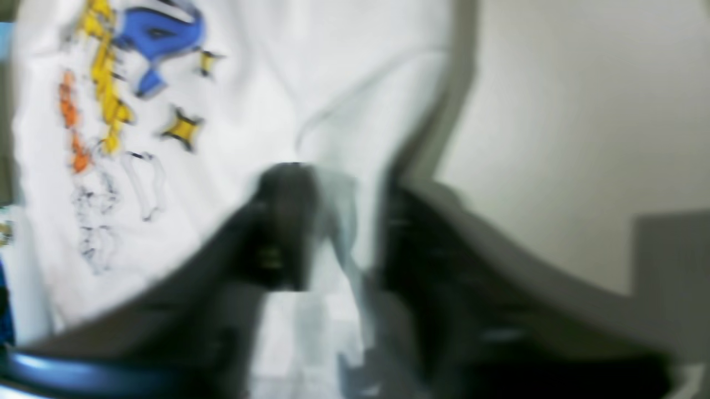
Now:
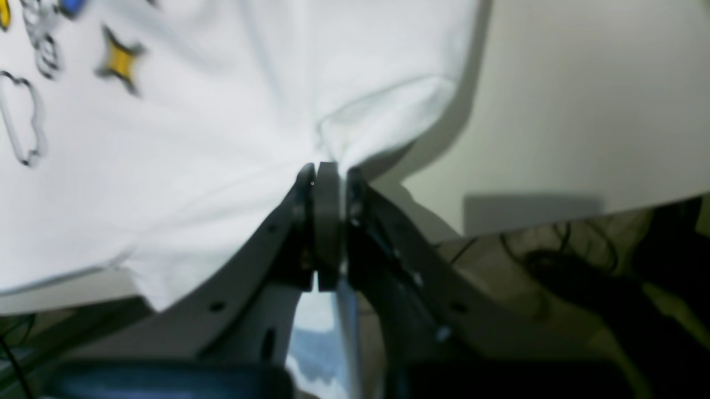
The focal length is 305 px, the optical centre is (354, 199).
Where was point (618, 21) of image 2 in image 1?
[668, 204]
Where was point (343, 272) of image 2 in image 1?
on the gripper
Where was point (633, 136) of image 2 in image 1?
out of view
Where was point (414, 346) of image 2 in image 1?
on the gripper
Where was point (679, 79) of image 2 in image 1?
out of view
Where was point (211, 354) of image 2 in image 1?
on the gripper
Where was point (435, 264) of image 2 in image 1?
on the gripper
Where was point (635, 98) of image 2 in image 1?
out of view
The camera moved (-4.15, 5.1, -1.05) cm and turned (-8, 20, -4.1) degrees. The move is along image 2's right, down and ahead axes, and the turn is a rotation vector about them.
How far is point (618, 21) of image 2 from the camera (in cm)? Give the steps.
Same point in image 1: (668, 204)
Lens distortion: small
Corrected for the turn = (668, 204) rotated by (8, -20, 4.1) degrees = (503, 179)
Shift in y = 179 − 21 = 158 px
Pixels from centre = 179 − 199 = -20 px
Depth = (focal length × move down − pixels from centre × move ahead) / shift = (305 × 5.1 − (-20) × (-1.05)) / 158 = (1555.5 − 21) / 158 = 1534.5 / 158 = 9.7 cm
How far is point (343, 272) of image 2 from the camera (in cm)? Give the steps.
Same point in image 1: it moves with the camera, so can't triangulate
Estimated depth ≈ 9.8 cm
